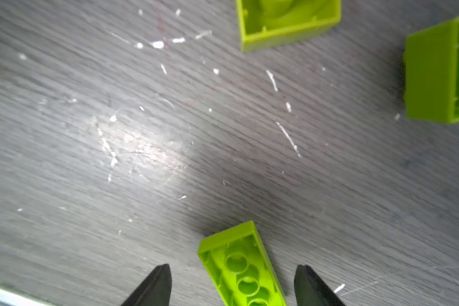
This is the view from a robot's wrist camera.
How far apart sideways are the gripper tips and the metal rail @ column 12, row 304, and in what direction? Reply in plain English.
Answer:
6 inches left to line up with the metal rail @ column 12, row 304.
Estimate the camera's range to the metal rail @ column 12, row 304. Tell me briefly.
Answer:
Close to 5 inches.
Could you estimate how far the lime oblong brick @ column 244, row 280 is from the camera? Tell me briefly.
Answer:
Approximately 4 inches.
